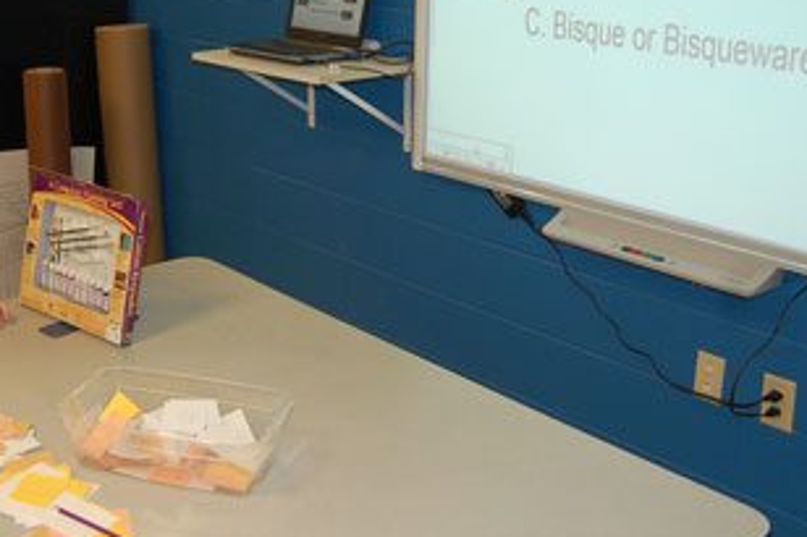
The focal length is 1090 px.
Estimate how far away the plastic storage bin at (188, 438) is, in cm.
165.3
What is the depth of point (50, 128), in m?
3.66
